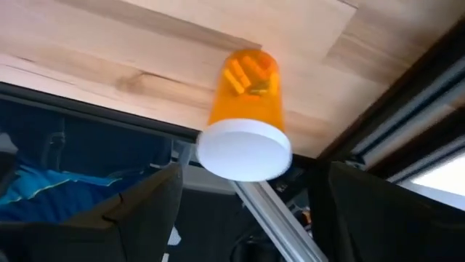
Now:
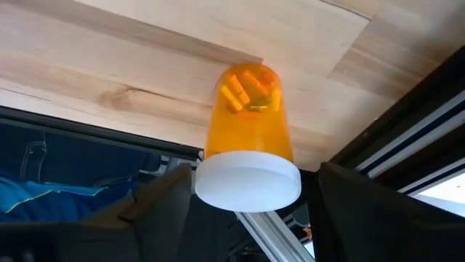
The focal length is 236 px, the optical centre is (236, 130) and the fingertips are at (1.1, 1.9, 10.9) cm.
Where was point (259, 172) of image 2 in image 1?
[253, 137]
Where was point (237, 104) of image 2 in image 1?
[239, 87]
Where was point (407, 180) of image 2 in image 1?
[402, 166]
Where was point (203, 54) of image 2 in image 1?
[208, 40]
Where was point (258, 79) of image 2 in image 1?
[257, 64]
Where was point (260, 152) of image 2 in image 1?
[254, 121]
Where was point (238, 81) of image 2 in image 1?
[239, 65]
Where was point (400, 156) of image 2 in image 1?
[395, 141]
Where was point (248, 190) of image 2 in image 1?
[245, 157]
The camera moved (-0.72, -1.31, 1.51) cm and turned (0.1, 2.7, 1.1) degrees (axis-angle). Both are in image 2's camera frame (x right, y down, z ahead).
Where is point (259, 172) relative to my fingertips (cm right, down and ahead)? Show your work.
In image 1: (253, 137)
Lens distortion: small
With the camera's turn undone = (253, 137) rotated by (-0.1, -2.7, -1.1) degrees = (242, 137)
Disparity in y = 137 - 172 = -35 px
Pixels from centre = 137 - 130 = 7 px
Depth = (focal length × move down - pixels from centre × move ahead) / disparity = (236 × (-1.31) - 7 × 1.51) / (-35) = (-309.16 - 10.57) / (-35) = -319.73 / (-35) = 9.1 cm
Right of the camera = (x - centre x) × depth / focal length = (259 - 236) × 9.1 / 236 = 0.9 cm
Down from the camera = (y - centre y) × depth / focal length = (172 - 130) × 9.1 / 236 = 1.6 cm
From the fingertips = (right, down, depth) - fingertips = (0.9, 1.6, 9.1) - (1.1, 1.9, 10.9) = (-0.2, -0.3, -1.8) cm
Between the fingers? yes
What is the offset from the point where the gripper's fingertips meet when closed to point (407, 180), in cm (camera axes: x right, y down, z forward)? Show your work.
In image 1: (402, 166)
Lens distortion: small
With the camera's turn undone = (402, 166) rotated by (-0.1, -2.7, -1.1) degrees = (387, 162)
Disparity in x = 387 - 407 = -20 px
Pixels from centre = 387 - 236 = 151 px
Depth = (focal length × move right - pixels from centre × move ahead) / disparity = (236 × (-0.72) - 151 × 1.51) / (-20) = (-169.92 - 228.01) / (-20) = -397.93 / (-20) = 19.9 cm
Right of the camera ≈ 14.6 cm
Down from the camera ≈ 4.3 cm
From the fingertips = (right, down, depth) - fingertips = (14.6, 4.3, 19.9) - (1.1, 1.9, 10.9) = (13.5, 2.4, 9.0) cm
Between the fingers? no
